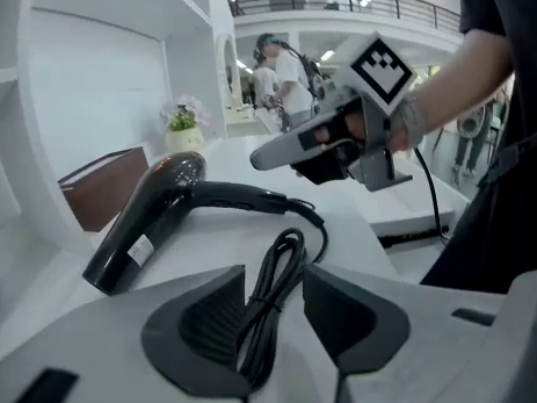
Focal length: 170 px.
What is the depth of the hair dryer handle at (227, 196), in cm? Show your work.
Physical span ~ 12.9 cm
Endpoints: (192, 193), (287, 201)
Span in the image = sqrt((287 - 192)**2 + (201 - 193)**2) = 95 px
Distance from the camera = focal length * physical span / span in the image = 170 * 12.9 / 95 = 23.1 cm
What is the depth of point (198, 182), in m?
0.23
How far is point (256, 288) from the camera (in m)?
0.14
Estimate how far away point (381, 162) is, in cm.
17.3
